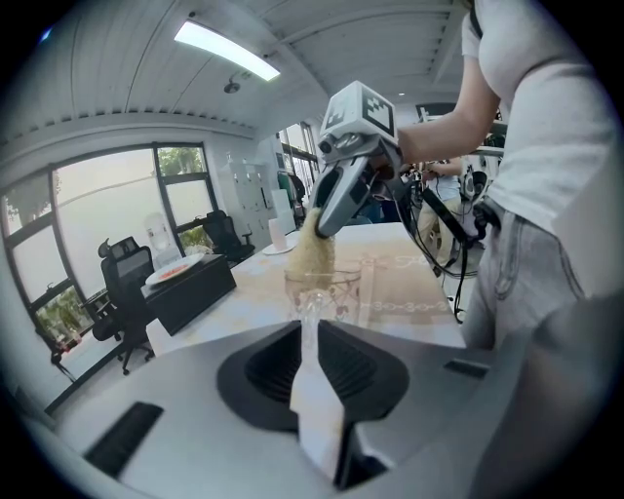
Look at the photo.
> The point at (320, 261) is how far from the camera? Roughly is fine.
Around 18 centimetres
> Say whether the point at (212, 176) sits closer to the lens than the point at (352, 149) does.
No
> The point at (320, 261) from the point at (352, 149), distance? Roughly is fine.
Around 14 centimetres
